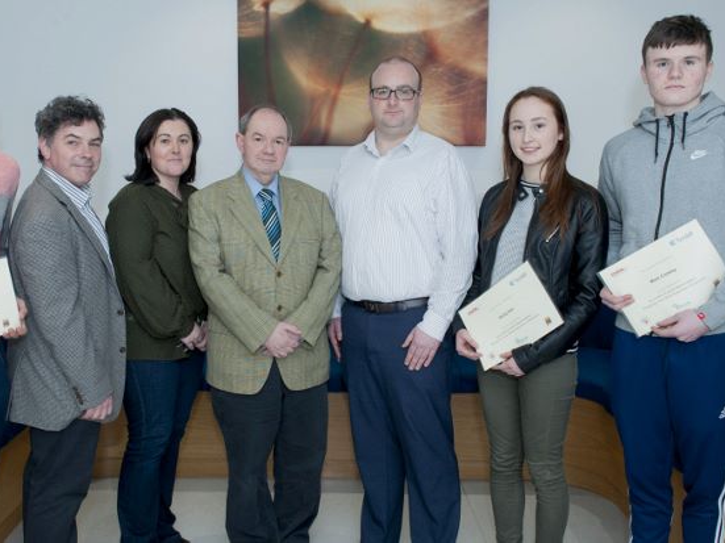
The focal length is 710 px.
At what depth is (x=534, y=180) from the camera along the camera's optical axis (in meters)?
2.21

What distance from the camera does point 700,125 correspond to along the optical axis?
202 cm

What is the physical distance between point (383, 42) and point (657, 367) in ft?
8.20

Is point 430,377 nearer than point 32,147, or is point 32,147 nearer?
point 430,377

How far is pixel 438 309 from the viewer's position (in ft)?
7.48

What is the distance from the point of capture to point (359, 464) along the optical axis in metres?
2.48

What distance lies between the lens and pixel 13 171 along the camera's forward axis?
6.73 feet

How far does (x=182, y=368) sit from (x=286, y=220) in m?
0.63

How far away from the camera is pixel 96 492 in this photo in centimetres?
320

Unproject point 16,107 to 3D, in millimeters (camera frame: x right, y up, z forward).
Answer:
(-1968, 937, 3906)

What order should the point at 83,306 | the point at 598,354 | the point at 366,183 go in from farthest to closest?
1. the point at 598,354
2. the point at 366,183
3. the point at 83,306

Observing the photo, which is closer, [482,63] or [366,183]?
[366,183]

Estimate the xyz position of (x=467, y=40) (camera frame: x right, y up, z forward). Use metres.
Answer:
(0.57, 1.26, 3.93)

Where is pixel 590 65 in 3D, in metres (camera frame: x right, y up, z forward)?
(1.26, 1.15, 4.05)

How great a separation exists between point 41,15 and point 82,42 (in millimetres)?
273

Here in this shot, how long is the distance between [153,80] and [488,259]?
253cm

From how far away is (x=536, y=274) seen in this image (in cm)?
212

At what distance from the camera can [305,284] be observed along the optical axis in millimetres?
2346

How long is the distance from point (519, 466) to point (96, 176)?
287 cm

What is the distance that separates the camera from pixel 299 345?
2321 mm

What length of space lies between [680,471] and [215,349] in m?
1.56

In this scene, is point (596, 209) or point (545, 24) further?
point (545, 24)

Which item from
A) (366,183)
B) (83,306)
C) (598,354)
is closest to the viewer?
(83,306)
